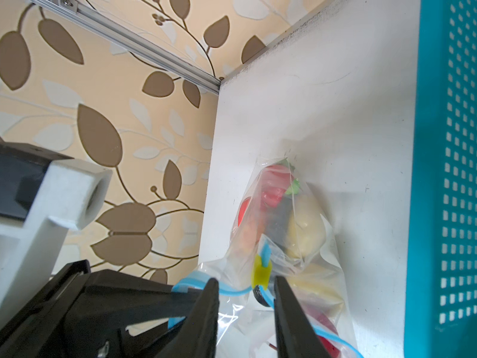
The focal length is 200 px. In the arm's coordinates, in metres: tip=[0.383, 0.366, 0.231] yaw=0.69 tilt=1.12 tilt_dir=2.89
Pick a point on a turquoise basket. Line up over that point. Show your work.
Turquoise basket: at (466, 246)
Spot straight below the gripper: (395, 265)
Gap right in the image ≈ 0.065 m
Gap up in the image ≈ 0.016 m
Image right, in the arm's axes = (cos(yaw), sin(yaw)) = (cos(0.69), sin(0.69)) = (0.771, 0.637)
Image up, in the arm's axes = (-sin(yaw), cos(yaw)) = (-0.637, 0.771)
Move = gap right × image right + gap up × image up = 0.065 × (0.771, 0.637) + 0.016 × (-0.637, 0.771) = (0.040, 0.054) m
New position = tip + move = (0.383, 0.366) + (0.040, 0.054) = (0.423, 0.420) m
Length of the move = √(0.040² + 0.054²) = 0.067 m
Lined up to begin with (within 0.02 m)? 0.067 ≥ 0.02, so no
